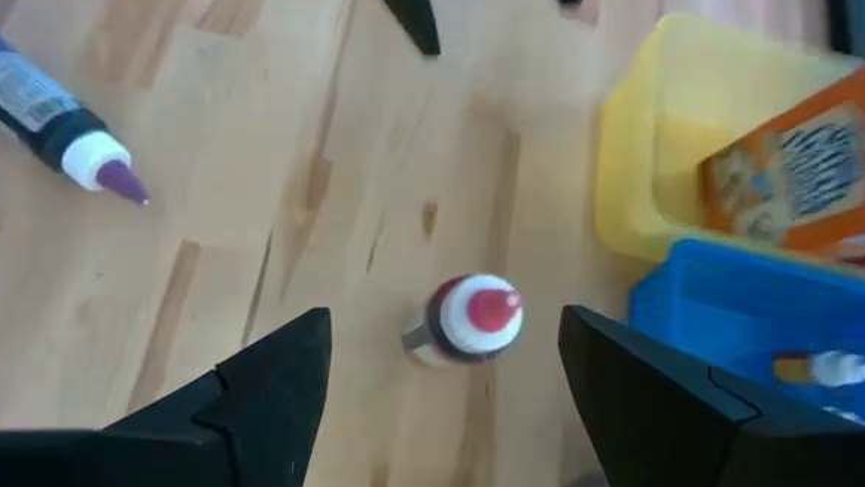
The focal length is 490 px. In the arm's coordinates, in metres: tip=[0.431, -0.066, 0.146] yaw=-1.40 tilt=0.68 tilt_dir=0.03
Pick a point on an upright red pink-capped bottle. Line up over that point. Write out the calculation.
Upright red pink-capped bottle: at (469, 319)
Where the gripper would land: (398, 376)
Gap right in the image ≈ 0.017 m
Gap up in the image ≈ 0.013 m
Image right, in the arm's axes = (cos(yaw), sin(yaw)) = (cos(-1.40), sin(-1.40)) = (0.170, -0.985)
Image up, in the arm's axes = (-sin(yaw), cos(yaw)) = (0.985, 0.170)
Move = gap right × image right + gap up × image up = 0.017 × (0.170, -0.985) + 0.013 × (0.985, 0.170) = (0.016, -0.015) m
Goal = tip + move = (0.431, -0.066) + (0.016, -0.015) = (0.447, -0.081) m
Length of the move = √(0.016² + (-0.015)²) = 0.022 m
Already lined up (within 0.02 m)? 0.022 ≥ 0.02, so no
